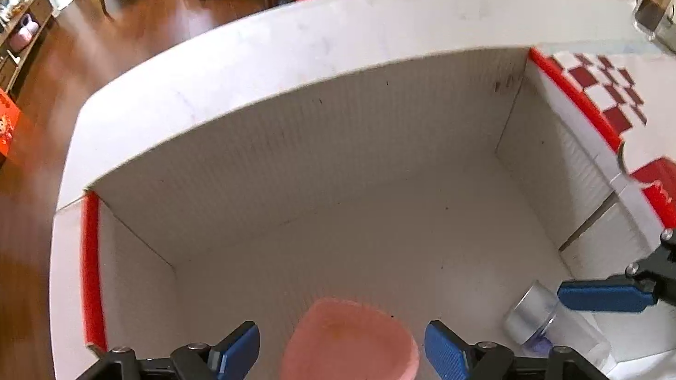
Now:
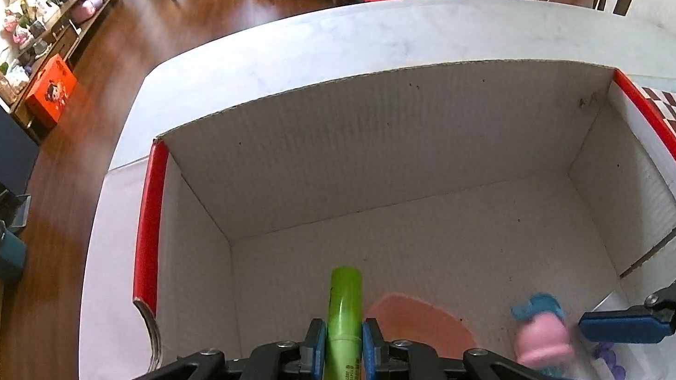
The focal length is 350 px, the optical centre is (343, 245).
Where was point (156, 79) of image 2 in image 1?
[90, 112]
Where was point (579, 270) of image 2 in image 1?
[513, 250]
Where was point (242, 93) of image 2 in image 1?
[170, 116]
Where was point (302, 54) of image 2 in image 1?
[225, 68]
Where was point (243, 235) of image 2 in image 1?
[184, 259]
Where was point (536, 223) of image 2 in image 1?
[464, 209]
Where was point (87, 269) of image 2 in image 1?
[51, 310]
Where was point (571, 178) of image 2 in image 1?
[500, 158]
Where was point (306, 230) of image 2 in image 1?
[241, 246]
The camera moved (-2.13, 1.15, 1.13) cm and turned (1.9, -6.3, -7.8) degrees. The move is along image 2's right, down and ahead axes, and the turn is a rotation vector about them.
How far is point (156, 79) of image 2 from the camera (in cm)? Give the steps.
Match in image 1: (90, 112)
Lens distortion: too large to triangulate
Depth ≈ 35.7 cm
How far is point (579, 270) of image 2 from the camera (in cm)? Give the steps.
Match in image 1: (513, 250)
Lens distortion: too large to triangulate
Depth ≈ 20.6 cm
